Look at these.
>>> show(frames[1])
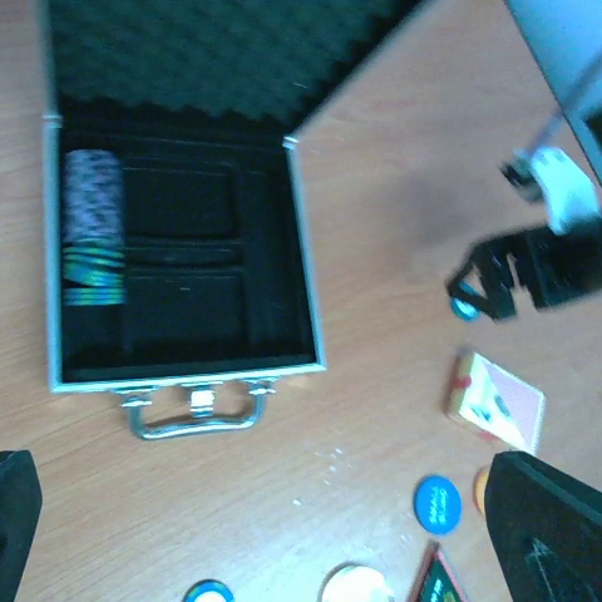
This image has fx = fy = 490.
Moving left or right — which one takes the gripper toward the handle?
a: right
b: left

b

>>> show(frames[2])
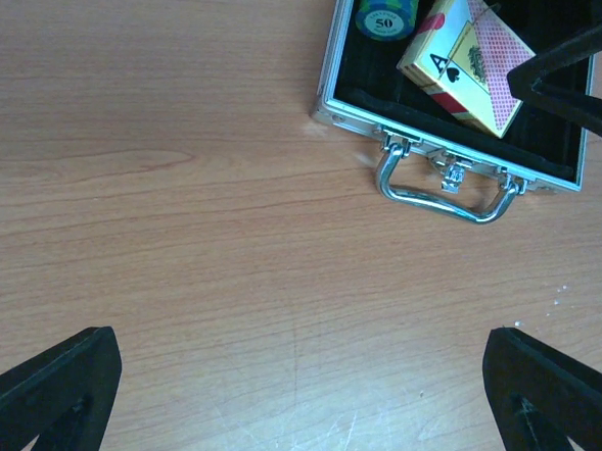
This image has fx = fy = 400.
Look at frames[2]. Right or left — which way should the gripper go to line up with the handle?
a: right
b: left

a

